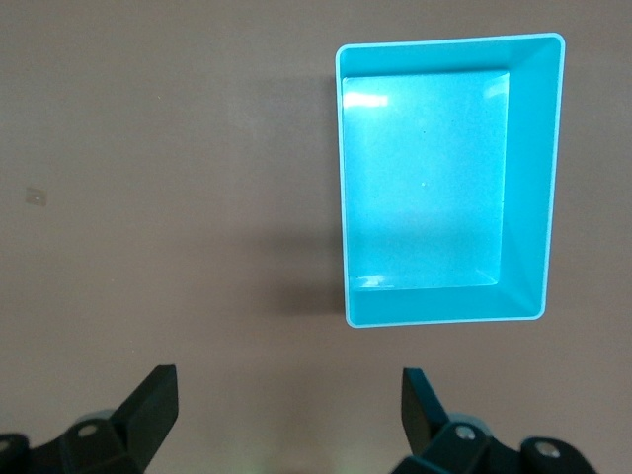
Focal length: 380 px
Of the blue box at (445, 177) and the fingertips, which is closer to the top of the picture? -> The blue box at (445, 177) is closer to the top edge than the fingertips.
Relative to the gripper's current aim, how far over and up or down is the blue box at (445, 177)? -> Approximately 18.9 cm right and 10.1 cm up.
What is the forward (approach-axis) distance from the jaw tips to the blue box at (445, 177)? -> 37.2 cm forward.
